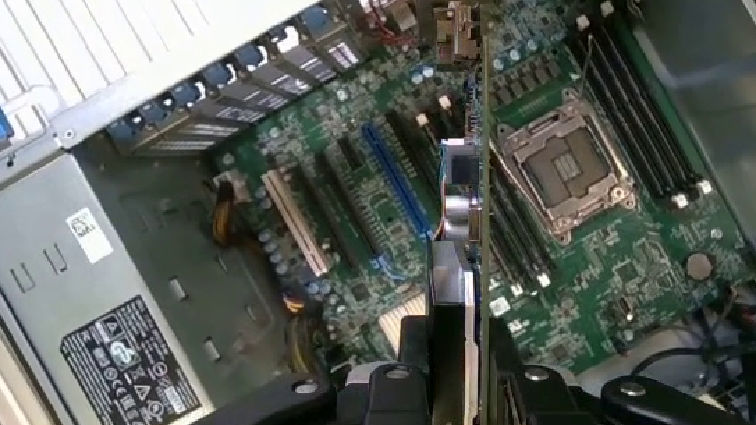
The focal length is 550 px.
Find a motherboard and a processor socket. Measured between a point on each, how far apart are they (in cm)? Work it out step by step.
Motherboard: pixel (614, 236), depth: about 41.1 cm
Processor socket: pixel (561, 159), depth: about 40.9 cm
Offset across the image: about 7.0 cm
Depth offset = 41.1 - 40.9 = 0.2 cm
Distance = sqrt(offset across the image^2 + depth offset^2) = sqrt(7.0^2 + 0.2^2) = 7.0 cm
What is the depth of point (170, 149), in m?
0.350
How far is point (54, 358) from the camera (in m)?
0.275
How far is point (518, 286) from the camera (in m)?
0.412
